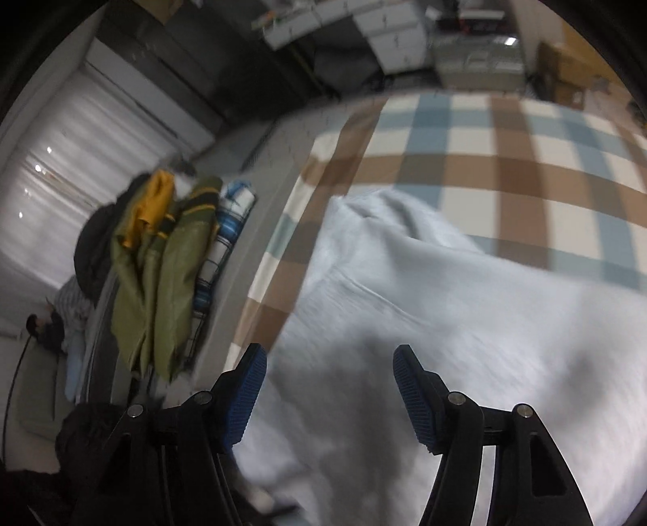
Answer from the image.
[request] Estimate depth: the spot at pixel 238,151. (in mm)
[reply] 1621 millimetres.
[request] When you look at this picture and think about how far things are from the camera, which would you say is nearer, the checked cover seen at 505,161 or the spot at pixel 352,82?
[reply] The checked cover seen at 505,161.
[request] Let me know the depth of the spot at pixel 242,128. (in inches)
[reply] 70.7 inches.
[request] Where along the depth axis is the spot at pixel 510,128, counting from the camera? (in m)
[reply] 0.191 metres.
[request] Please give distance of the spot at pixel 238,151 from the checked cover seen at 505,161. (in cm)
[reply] 187.8 centimetres.
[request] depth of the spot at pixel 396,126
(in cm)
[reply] 27.8 centimetres.
